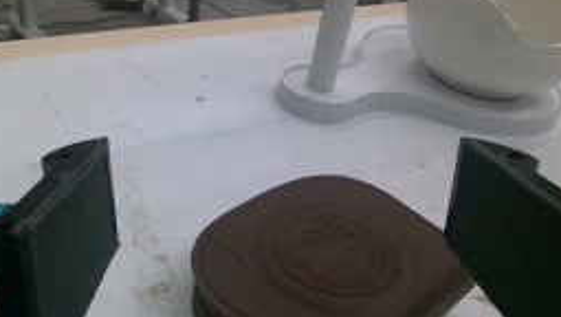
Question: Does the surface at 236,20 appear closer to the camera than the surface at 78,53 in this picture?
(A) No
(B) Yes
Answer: A

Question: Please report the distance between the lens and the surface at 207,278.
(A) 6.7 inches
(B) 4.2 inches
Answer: A

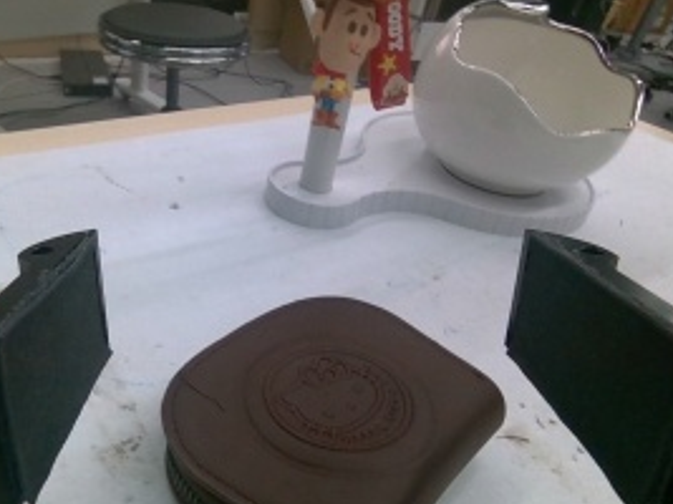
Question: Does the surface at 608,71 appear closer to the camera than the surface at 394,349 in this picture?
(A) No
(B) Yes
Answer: A

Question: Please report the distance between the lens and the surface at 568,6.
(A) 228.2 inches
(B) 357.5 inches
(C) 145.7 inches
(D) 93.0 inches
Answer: C

